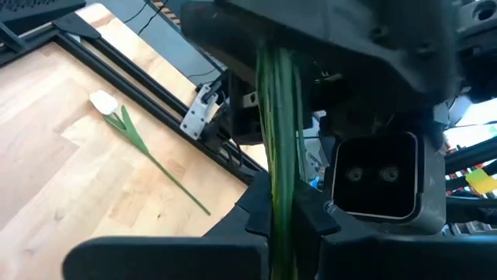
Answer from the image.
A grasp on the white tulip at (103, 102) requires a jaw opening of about 5.1 cm.
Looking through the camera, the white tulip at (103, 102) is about 48.3 cm away.
